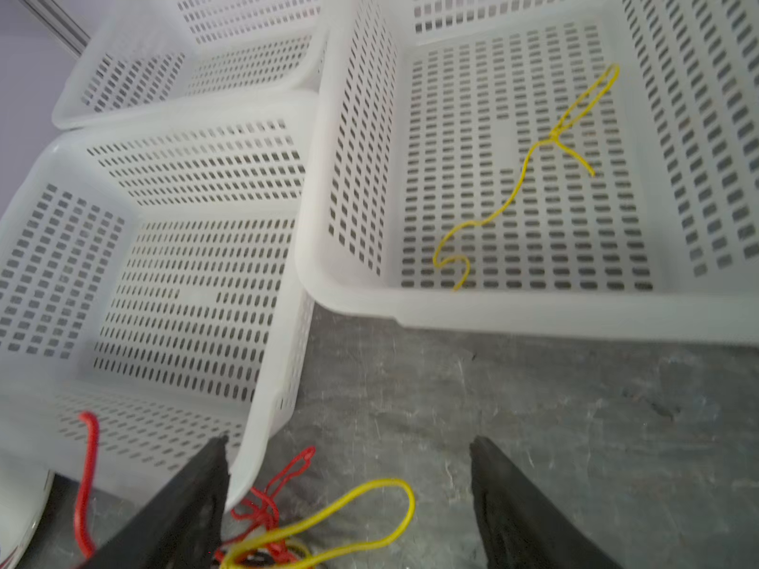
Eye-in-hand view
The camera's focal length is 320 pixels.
In the direction the fingers point, how far is the white basket seen at (130,309) ahead of the jaws? Measure in millimeters.
246
distance left right from fingers to the white basket seen at (130,309)? Measure in millimeters. Positive means right.
-244
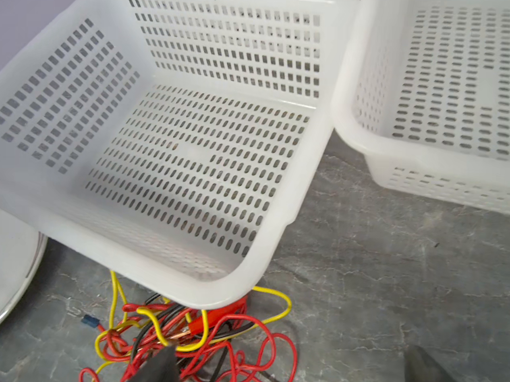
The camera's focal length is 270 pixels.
In the direction the fingers point, how far is the white basket seen at (502,104) ahead of the jaws? Measure in millimeters.
231
distance left right from fingers to the white basket seen at (502,104)? Measure in millimeters. Positive means right.
+222
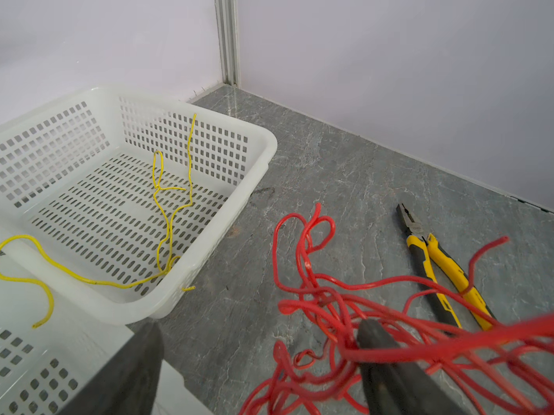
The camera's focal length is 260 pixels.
In the direction the fingers point, how far is the white basket seen at (52,176) ahead of the jaws? Measure in millimeters.
312
distance left right from fingers to the white basket seen at (52,176)? Measure in millimeters. Count right as positive.
-307
